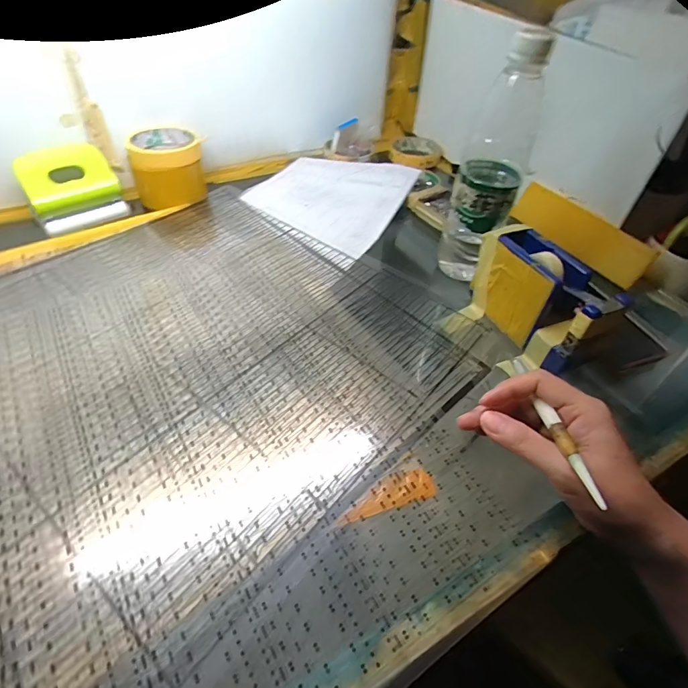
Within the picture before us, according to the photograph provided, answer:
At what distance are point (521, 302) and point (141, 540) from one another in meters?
0.362

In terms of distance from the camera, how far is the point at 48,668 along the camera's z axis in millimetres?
220

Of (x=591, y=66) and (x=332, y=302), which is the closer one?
(x=332, y=302)

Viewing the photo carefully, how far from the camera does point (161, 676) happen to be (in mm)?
220

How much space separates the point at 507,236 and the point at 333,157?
0.397m

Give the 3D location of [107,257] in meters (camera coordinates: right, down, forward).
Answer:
(-0.270, -0.098, 0.475)

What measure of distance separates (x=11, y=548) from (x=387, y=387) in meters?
0.279

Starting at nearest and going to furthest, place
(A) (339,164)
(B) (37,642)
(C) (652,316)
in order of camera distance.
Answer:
(B) (37,642), (C) (652,316), (A) (339,164)

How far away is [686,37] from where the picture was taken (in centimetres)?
43.3

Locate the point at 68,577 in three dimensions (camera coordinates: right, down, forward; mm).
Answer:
(-164, 139, 248)

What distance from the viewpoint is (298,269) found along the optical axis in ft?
1.572

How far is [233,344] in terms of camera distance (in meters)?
0.390

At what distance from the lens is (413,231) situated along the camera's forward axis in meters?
0.905

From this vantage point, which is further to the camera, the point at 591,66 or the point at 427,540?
the point at 591,66

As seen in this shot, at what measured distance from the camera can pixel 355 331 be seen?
16.09 inches

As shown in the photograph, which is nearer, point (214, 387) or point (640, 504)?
point (640, 504)

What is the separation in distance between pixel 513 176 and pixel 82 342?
17.83 inches

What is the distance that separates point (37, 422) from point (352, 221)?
0.411 m

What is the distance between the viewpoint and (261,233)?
528mm

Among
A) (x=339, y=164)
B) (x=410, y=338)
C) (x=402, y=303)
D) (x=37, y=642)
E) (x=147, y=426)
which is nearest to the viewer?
(x=37, y=642)

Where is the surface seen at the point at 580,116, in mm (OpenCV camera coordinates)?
(314, -303, 554)

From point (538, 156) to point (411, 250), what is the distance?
334mm

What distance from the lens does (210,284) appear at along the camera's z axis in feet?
1.475
